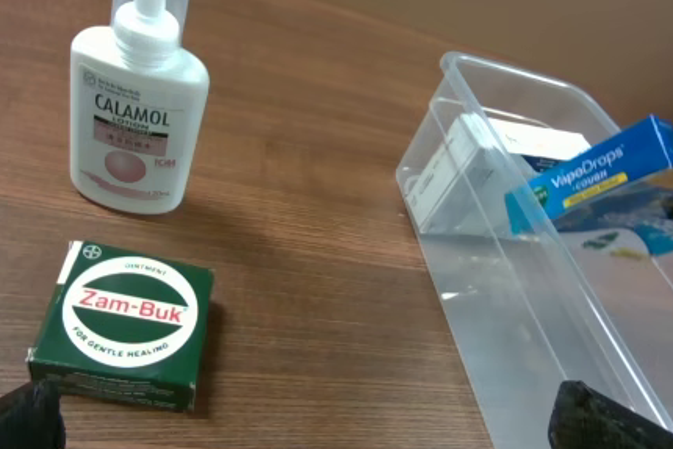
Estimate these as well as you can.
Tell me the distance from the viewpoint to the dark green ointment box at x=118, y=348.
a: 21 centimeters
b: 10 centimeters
a
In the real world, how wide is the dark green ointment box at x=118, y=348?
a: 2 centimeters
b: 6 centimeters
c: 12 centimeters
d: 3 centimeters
b
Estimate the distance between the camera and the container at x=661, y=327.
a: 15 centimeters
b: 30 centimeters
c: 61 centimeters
b
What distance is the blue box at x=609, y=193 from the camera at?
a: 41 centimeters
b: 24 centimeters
b
